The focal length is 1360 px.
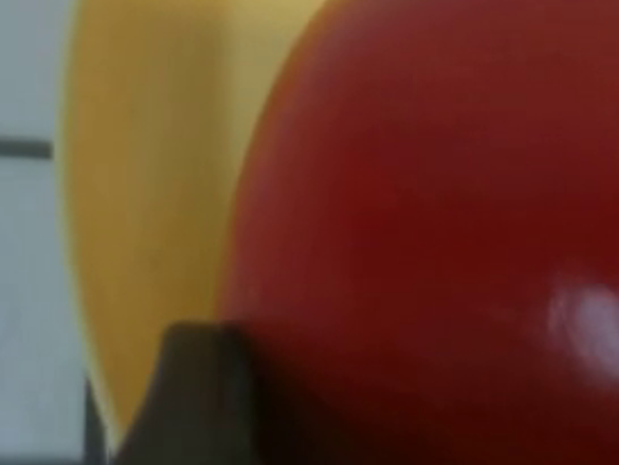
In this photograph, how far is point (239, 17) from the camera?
174 mm

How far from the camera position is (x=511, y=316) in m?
0.093

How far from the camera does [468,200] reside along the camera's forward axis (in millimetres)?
97

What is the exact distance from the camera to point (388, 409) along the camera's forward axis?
0.321 ft

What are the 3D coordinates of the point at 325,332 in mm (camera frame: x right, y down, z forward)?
(1, 7, 103)

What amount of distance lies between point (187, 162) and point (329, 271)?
65mm

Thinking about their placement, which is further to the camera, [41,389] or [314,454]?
[41,389]

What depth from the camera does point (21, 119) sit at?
169 mm

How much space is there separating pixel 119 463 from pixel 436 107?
0.034m

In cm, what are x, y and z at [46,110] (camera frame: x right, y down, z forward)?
(-3.3, -1.5, 17.0)

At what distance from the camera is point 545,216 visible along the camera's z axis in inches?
3.70

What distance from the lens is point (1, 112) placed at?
0.168 m

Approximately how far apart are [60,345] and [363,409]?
0.071 m

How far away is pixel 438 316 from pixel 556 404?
1.0cm

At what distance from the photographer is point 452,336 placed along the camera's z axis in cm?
9.5

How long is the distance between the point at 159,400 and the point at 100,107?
68 millimetres

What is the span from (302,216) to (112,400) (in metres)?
0.056

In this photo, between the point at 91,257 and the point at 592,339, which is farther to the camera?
the point at 91,257

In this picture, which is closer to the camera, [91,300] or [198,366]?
[198,366]

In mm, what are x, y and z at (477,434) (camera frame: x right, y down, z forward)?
(11, 13, 93)

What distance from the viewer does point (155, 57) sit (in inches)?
6.61
